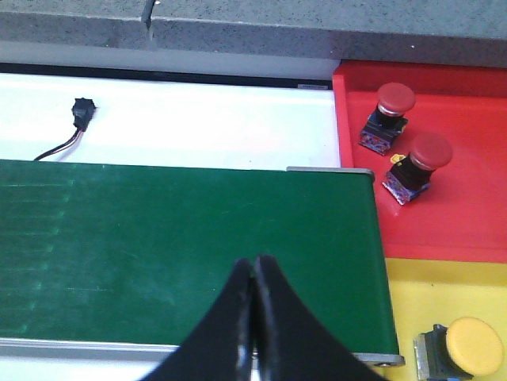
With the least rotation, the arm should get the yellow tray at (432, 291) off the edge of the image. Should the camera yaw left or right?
left
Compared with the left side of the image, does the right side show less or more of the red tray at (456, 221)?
more
